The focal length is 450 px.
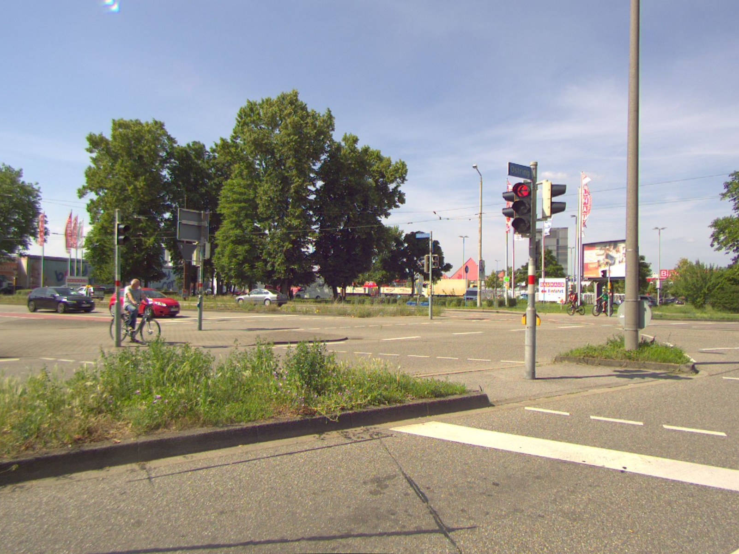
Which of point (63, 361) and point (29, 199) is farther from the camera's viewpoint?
point (29, 199)

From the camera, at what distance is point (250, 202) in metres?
54.6

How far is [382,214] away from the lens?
170 ft

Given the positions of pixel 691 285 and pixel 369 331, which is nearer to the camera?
pixel 369 331

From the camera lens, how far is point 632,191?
9.13 m

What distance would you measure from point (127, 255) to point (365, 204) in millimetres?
34457

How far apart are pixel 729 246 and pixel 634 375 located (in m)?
42.8

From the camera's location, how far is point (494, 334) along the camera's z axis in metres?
14.4

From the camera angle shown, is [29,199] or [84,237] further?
[29,199]

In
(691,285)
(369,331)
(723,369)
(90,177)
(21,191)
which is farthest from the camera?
(21,191)

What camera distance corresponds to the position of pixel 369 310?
25261 mm

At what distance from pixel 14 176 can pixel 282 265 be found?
5838 centimetres

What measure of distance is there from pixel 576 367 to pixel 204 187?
59.2 metres

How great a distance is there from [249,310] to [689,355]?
70.4 ft

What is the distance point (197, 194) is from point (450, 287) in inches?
1642

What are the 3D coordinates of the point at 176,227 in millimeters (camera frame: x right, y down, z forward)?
(-7117, -1755, 16425)

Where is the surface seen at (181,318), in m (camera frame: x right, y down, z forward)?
(-8.58, 1.82, 20.26)

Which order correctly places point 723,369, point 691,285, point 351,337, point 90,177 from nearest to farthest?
point 723,369
point 351,337
point 691,285
point 90,177

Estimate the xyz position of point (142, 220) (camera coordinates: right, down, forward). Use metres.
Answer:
(-28.32, -6.71, 55.27)

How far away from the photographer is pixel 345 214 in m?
54.9

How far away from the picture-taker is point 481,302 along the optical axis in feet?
137

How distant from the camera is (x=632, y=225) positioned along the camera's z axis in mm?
9086

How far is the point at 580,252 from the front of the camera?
37.4 meters
